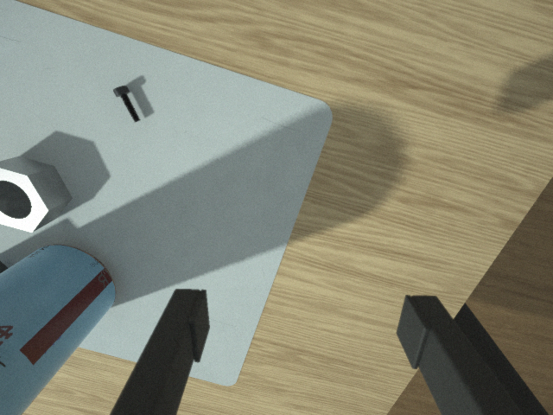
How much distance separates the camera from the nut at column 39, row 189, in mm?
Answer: 168mm.
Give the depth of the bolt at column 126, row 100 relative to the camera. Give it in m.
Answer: 0.157m.
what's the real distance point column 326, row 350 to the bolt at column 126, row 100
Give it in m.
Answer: 0.224m.
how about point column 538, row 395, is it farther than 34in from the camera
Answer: Yep.
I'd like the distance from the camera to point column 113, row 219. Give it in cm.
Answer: 19.4cm.
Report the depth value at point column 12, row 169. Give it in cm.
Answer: 16.4cm.
